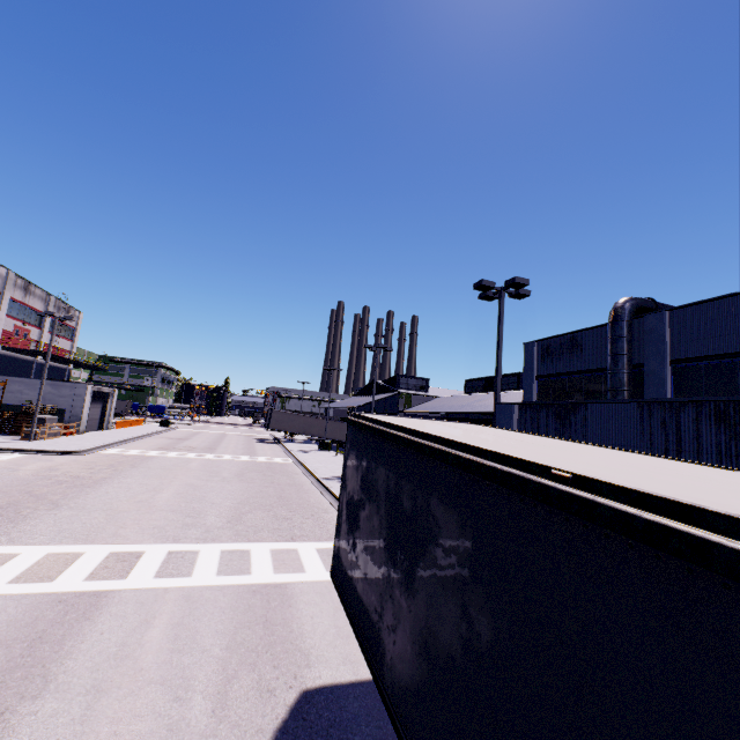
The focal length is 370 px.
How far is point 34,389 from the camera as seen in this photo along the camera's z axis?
3497cm

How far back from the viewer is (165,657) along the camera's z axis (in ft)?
20.0

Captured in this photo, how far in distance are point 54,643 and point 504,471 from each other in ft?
26.8

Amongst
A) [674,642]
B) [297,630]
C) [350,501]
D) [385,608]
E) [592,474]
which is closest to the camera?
[674,642]

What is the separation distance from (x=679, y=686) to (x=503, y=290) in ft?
50.1

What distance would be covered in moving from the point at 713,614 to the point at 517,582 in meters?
1.09

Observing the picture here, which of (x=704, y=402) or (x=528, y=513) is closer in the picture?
(x=528, y=513)

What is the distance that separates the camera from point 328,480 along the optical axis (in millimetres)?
22938

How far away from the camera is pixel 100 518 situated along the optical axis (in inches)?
500

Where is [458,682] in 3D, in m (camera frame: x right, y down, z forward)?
(0.66, 2.33, 2.75)

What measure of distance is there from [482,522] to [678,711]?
4.42 ft

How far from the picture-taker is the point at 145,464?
2425cm

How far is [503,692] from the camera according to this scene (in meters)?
2.32

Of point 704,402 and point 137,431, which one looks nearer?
point 704,402

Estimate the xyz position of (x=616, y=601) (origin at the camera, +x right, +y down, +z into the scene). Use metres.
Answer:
(1.16, 1.08, 1.73)

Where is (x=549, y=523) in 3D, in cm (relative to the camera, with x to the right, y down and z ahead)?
(105, 89, 215)

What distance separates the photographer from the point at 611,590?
1.76 metres

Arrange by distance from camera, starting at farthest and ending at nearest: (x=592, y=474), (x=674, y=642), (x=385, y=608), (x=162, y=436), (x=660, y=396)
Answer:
(x=162, y=436)
(x=660, y=396)
(x=385, y=608)
(x=592, y=474)
(x=674, y=642)

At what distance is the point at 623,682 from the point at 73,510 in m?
17.0

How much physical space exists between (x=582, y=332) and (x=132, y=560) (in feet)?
74.1

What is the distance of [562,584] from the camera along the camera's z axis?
6.63 ft

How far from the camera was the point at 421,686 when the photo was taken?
323 centimetres

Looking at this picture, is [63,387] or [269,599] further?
[63,387]
